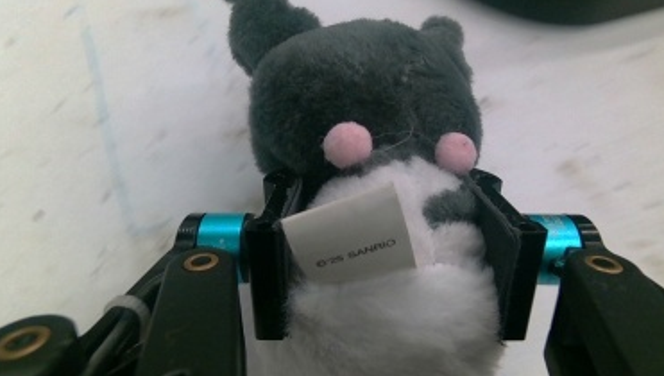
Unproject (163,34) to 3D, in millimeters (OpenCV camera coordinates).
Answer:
(-87, -80, 205)

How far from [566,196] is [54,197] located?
208 millimetres

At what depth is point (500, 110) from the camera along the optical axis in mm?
197

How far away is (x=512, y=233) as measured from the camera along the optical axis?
77 millimetres

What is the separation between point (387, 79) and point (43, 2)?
0.720 ft

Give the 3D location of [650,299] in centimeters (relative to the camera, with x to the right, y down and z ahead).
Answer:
(5.2, 1.8, 6.1)

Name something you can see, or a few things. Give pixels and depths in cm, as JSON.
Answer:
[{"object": "plush toy", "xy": [367, 158], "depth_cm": 8.3}]

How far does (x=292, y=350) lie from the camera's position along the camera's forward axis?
83mm

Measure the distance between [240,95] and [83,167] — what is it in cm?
7.2

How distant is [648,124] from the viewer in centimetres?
20.2

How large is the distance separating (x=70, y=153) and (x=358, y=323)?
142 millimetres

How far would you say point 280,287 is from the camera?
0.265 ft

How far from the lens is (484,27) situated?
9.40 inches

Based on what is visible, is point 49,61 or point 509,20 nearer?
point 49,61

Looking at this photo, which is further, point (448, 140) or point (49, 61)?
point (49, 61)

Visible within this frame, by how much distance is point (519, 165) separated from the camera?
0.577 ft

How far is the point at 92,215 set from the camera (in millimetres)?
143

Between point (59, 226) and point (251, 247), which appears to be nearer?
point (251, 247)
